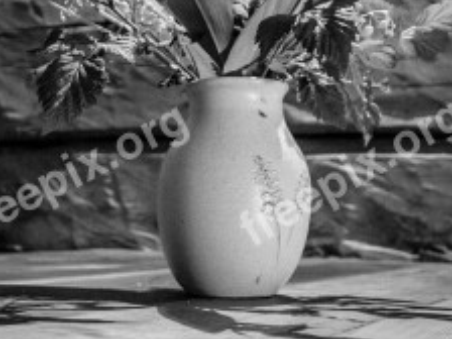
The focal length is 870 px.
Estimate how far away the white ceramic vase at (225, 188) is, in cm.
91.9
